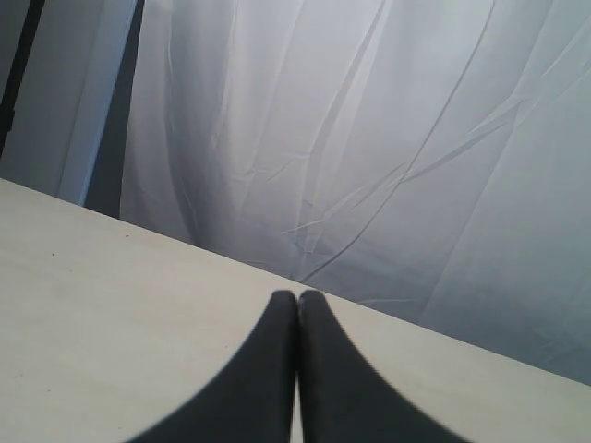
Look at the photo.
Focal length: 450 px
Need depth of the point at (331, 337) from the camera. 0.091 metres
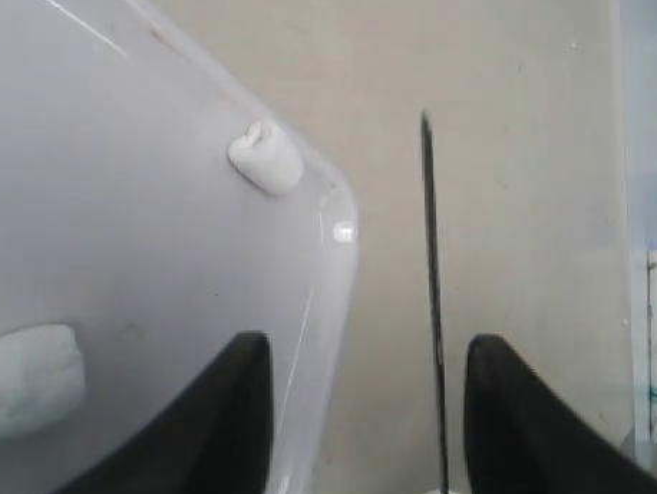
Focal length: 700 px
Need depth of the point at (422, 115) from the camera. 0.393 metres
